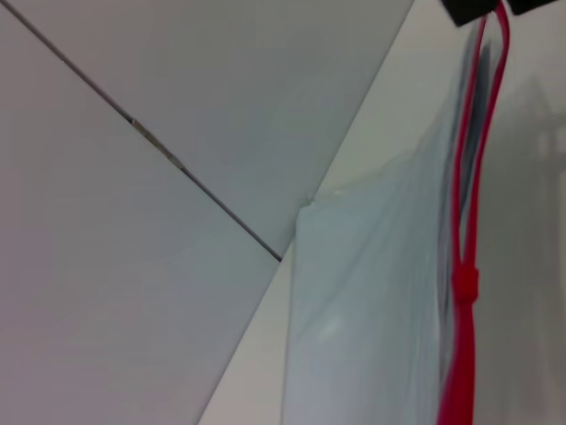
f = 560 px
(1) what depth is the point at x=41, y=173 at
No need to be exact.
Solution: About 320 millimeters.
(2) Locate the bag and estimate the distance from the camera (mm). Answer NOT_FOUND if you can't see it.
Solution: x=359, y=313, 384 millimeters
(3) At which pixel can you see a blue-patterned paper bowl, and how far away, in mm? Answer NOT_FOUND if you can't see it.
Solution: NOT_FOUND
